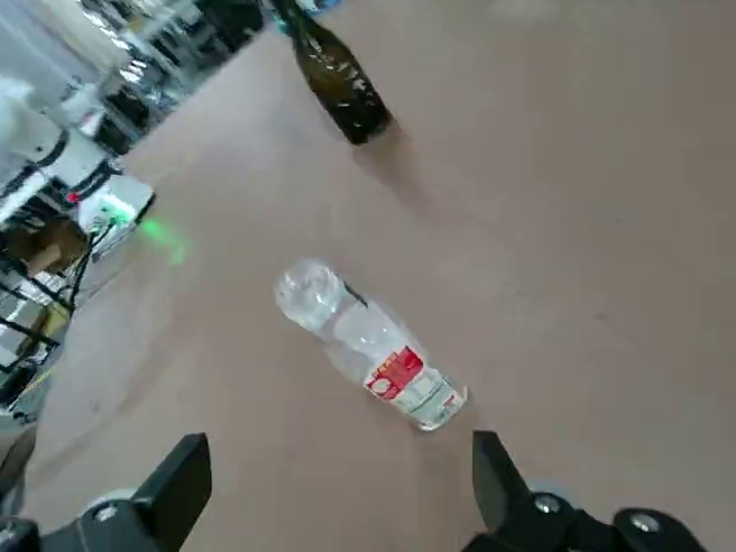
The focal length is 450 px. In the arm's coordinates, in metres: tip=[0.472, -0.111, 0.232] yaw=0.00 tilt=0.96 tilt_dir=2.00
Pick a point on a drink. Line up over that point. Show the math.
Drink: at (369, 345)
Spot straight below the gripper: (533, 545)
Gap right in the image ≈ -0.045 m
Gap up in the image ≈ 0.102 m
Image right, in the arm's axes = (cos(yaw), sin(yaw)) = (cos(0.00), sin(0.00)) = (1.000, 0.000)
Image up, in the arm's axes = (-sin(yaw), cos(yaw)) = (0.000, 1.000)
Move = gap right * image right + gap up * image up = -0.045 * (1.000, 0.000) + 0.102 * (0.000, 1.000) = (-0.045, 0.102) m
Goal = tip + move = (0.472, -0.111) + (-0.045, 0.102) = (0.427, -0.009) m
Distance to move = sqrt((-0.045)^2 + 0.102^2) = 0.111 m
Lined up before moving (within 0.02 m)? 0.111 >= 0.02, so no
